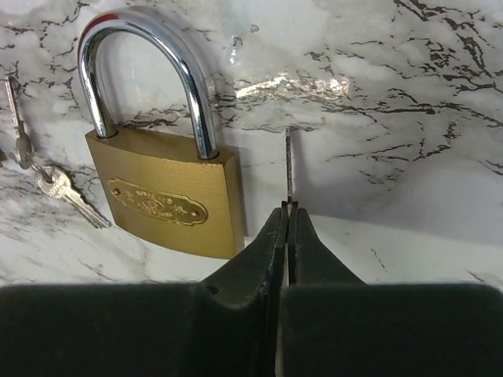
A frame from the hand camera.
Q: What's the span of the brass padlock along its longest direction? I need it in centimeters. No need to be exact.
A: 10 centimetres.
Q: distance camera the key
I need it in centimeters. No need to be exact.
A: 15 centimetres.
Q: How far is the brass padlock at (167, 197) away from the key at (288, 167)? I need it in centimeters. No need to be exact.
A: 5 centimetres.
